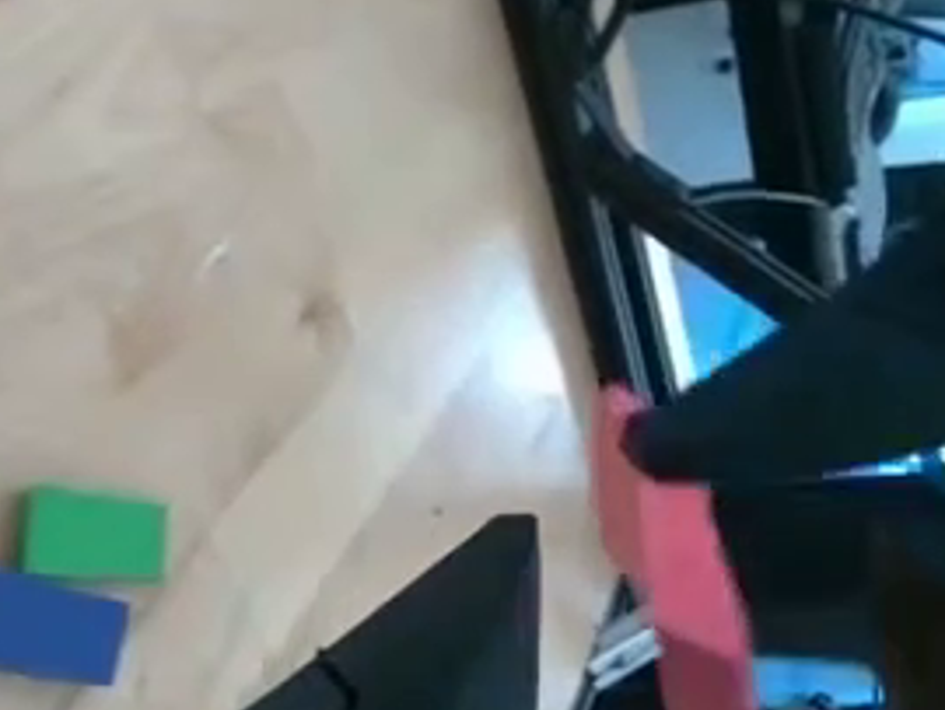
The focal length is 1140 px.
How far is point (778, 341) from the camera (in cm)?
13.2
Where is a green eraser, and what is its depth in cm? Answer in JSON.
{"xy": [89, 533], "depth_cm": 26.0}
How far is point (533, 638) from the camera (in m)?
0.09
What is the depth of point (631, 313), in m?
0.62
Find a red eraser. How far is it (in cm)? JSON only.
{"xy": [656, 515], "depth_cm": 12.2}
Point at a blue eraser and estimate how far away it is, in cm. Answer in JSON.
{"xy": [12, 624], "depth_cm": 23.9}
